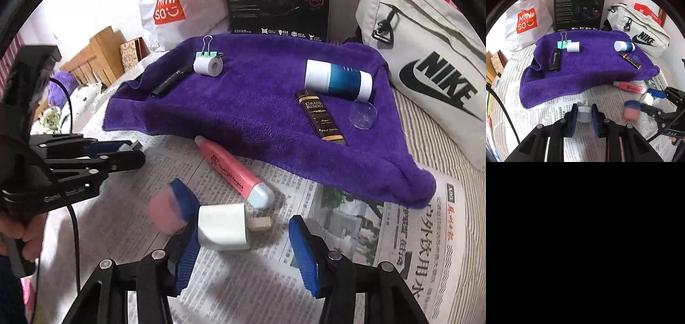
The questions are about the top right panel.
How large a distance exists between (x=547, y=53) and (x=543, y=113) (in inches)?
6.14

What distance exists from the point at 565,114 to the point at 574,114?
1.2 centimetres

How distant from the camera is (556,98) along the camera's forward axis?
0.132 meters

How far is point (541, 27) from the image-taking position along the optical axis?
0.193 m

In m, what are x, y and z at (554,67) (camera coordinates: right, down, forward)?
(-0.063, -0.041, 0.150)

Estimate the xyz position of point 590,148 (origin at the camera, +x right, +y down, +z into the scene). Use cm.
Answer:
(0.9, 9.8, 9.0)

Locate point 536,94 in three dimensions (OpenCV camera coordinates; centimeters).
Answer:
(-8.4, 1.4, 11.2)

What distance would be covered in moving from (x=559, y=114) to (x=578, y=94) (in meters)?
0.050

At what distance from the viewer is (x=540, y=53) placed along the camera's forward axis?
0.498ft

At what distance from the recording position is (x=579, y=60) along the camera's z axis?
17.6cm

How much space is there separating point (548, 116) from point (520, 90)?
0.241ft

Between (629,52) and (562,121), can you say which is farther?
(629,52)

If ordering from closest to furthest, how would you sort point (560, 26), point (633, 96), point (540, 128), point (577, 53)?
point (540, 128) < point (633, 96) < point (577, 53) < point (560, 26)

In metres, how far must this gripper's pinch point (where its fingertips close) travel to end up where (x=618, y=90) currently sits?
0.078

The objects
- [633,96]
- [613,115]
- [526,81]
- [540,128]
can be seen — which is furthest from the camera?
[633,96]

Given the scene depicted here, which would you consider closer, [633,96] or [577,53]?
[633,96]

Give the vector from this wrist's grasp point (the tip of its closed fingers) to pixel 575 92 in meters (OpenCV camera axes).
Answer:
(-0.015, -0.025, 0.000)

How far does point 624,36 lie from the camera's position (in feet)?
0.778

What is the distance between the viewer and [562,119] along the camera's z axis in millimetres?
80

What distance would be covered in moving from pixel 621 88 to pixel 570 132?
0.413ft

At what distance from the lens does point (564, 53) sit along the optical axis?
0.624 ft

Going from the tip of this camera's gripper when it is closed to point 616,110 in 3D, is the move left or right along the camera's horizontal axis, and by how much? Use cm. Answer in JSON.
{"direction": "right", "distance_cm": 5.8}

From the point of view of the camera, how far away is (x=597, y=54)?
7.65 inches

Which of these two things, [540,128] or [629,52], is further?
[629,52]

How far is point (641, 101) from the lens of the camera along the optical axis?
0.413 ft

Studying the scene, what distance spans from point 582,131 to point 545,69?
0.146m

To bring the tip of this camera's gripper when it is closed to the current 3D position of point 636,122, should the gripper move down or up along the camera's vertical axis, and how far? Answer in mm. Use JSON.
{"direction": "down", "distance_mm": 36}
